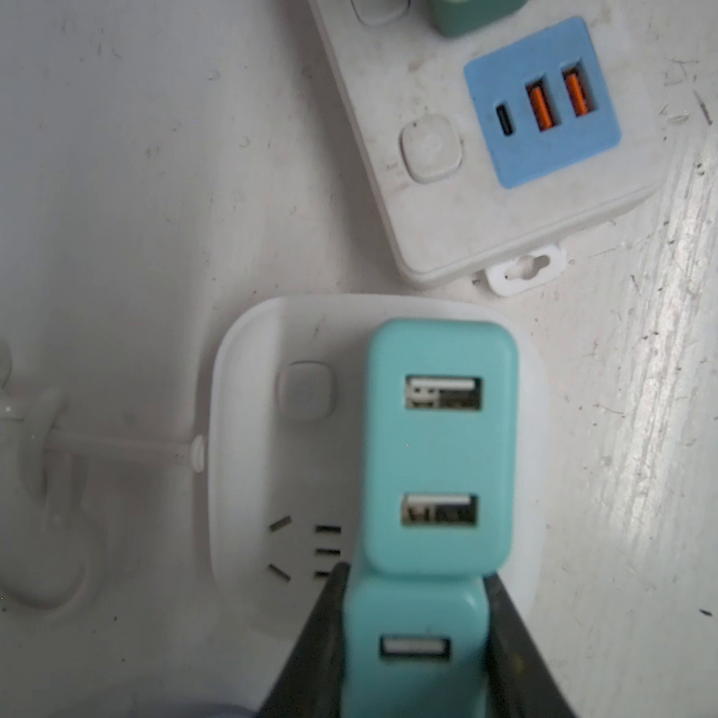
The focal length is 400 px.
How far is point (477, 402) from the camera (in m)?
0.066
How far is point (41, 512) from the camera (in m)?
0.153
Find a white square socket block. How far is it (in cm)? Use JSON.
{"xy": [464, 225], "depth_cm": 11.0}
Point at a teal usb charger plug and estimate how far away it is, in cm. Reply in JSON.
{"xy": [435, 534], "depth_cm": 6.6}
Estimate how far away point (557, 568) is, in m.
0.144
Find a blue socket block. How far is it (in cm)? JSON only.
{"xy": [531, 151], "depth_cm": 10.8}
